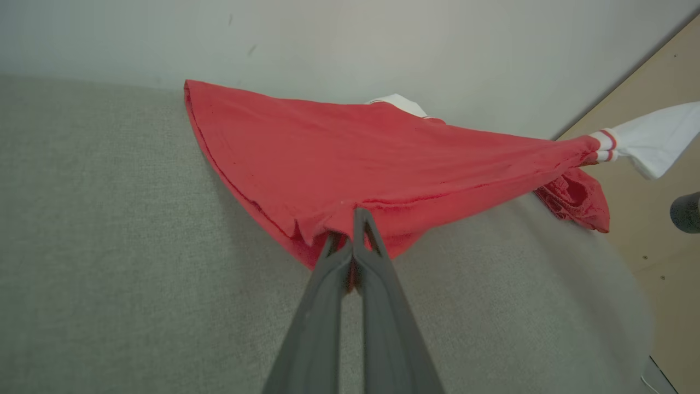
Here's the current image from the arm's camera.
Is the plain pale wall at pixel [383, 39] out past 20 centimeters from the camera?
Yes.
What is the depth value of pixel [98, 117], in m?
0.215 meters.
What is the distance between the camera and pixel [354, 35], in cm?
39.7 centimeters.
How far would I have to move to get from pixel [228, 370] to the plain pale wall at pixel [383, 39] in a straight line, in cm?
47.5 centimeters.
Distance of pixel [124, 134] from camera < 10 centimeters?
No.
